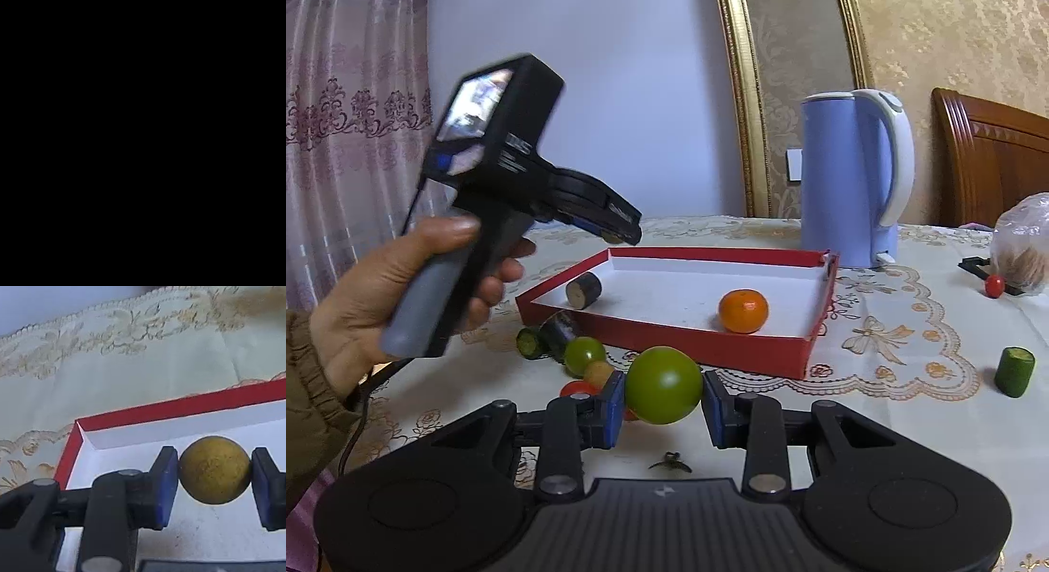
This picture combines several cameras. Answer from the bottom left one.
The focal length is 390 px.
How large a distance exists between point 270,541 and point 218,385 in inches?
6.98

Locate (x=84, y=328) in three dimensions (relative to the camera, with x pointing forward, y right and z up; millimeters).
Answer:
(568, -91, 148)

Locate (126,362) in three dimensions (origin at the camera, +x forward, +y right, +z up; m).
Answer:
(0.452, -0.020, 0.077)

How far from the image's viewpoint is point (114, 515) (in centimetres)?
8.6

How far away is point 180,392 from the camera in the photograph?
1.225 ft

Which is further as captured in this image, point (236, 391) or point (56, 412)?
point (56, 412)

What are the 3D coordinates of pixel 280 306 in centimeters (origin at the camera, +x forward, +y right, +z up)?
(44.4, 16.9, 15.0)

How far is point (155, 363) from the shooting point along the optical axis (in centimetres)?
42.9

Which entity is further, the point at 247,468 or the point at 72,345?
the point at 72,345

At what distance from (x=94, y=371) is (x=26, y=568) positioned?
0.401m

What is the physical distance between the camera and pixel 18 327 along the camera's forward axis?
92.3 cm

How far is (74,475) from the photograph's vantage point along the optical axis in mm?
305

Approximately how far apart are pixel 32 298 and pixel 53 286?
0.059 m

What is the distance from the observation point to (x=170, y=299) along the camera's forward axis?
0.564 metres

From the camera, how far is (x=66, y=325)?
0.600m

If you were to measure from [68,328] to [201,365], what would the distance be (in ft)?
0.900

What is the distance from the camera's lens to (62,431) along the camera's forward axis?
38.3 cm

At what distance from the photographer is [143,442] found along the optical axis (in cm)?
32.7

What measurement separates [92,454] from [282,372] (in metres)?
0.190

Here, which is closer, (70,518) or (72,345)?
(70,518)

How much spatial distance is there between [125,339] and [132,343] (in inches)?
0.77

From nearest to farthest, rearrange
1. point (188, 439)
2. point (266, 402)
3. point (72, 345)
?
point (266, 402), point (188, 439), point (72, 345)

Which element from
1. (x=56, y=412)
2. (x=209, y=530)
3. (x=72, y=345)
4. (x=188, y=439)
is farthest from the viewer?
(x=72, y=345)
